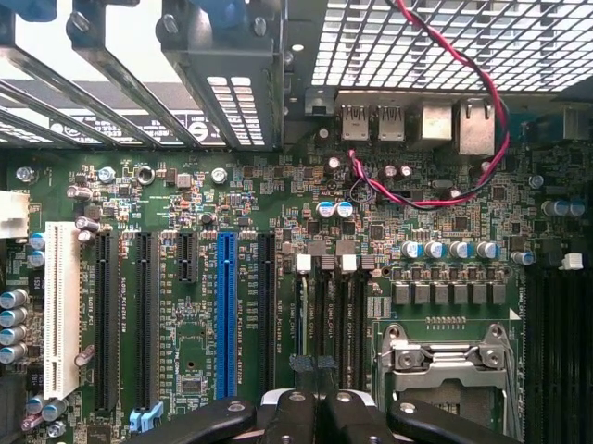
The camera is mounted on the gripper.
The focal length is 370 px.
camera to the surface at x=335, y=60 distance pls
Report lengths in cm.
Approx. 13.4cm
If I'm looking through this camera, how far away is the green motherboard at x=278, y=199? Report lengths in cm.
Approx. 19.5cm
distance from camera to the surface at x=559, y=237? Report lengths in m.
Approx. 0.200m
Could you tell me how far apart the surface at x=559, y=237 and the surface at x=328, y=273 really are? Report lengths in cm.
Approx. 13.3cm
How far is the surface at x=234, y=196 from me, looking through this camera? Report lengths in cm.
Approx. 19.4cm
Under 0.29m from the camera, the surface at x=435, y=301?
Yes
